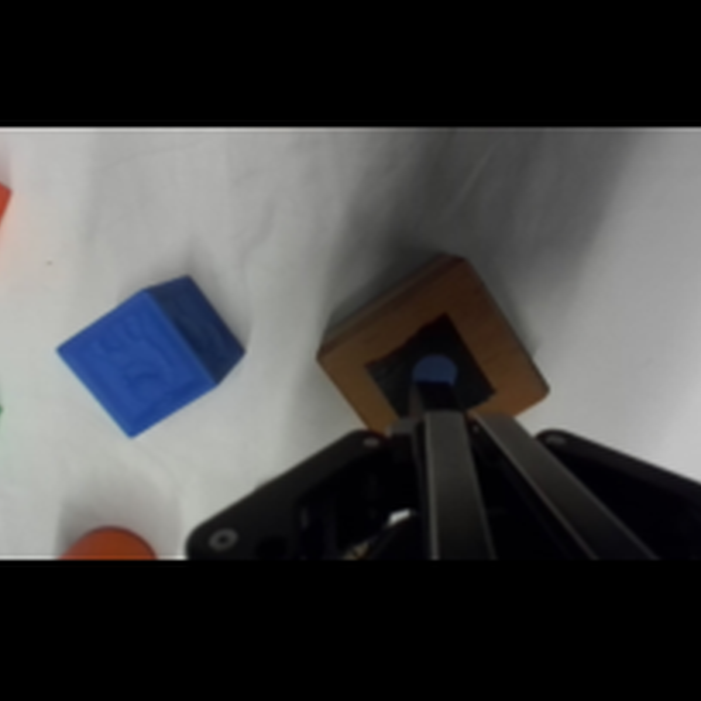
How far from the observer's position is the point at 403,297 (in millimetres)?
207

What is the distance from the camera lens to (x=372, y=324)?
206mm

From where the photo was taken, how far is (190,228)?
0.23 metres

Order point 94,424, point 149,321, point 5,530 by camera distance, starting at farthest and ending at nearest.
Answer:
1. point 5,530
2. point 94,424
3. point 149,321

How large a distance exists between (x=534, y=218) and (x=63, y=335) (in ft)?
0.92

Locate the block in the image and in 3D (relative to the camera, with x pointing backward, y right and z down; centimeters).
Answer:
[482,328], at (-20.5, 6.5, -1.1)

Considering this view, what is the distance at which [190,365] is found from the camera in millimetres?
200

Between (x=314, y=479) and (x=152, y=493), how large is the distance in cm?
22.5

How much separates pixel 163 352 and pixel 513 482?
0.17 m

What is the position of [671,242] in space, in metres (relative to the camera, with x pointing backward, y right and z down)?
(-0.229, 0.178, -0.060)

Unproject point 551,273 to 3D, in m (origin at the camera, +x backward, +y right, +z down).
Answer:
(-0.234, 0.113, -0.044)

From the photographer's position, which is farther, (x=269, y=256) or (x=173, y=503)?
(x=173, y=503)

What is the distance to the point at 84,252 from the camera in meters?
0.24

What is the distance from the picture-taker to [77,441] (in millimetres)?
267

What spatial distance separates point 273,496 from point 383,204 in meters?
0.18

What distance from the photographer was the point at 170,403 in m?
0.20

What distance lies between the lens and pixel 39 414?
0.860 ft

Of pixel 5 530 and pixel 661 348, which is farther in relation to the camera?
pixel 5 530
